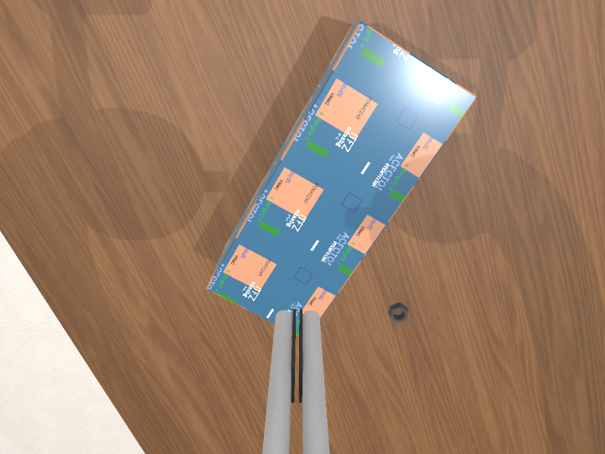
**Question:** closer one? the box located at 339,176 / the nut located at 401,316
**Answer:** The box, I think.

**Question:** Which of these two is further from the camera: the point at 70,78, the point at 328,130?
**Answer:** That would be the point at 70,78.

**Question:** Between the point at 440,289 and the point at 326,174, which is further from where the shot was taken?
**Answer:** The point at 440,289 is the farther one.

**Question:** Estimate the distance between the camera and the point at 461,201. No need to be exact.
**Answer:** It's roughly 340 millimetres from the lens.

**Question:** need distance the nut located at 401,316 to the point at 336,194
No need to be exact.
**Answer:** About 148 millimetres.

**Question:** Tell me how far into the scene the point at 438,228 sits, measured from the camera. No need to be exact.
**Answer:** Estimated at 348 millimetres.

**Question:** How far from the camera would you say the point at 336,194 is? No need to be exact.
**Answer:** Estimated at 270 millimetres.

**Question:** What's the as-the-crow-flies distance from the point at 70,78 to the point at 326,174? No need to be exact.
**Answer:** About 189 millimetres apart.

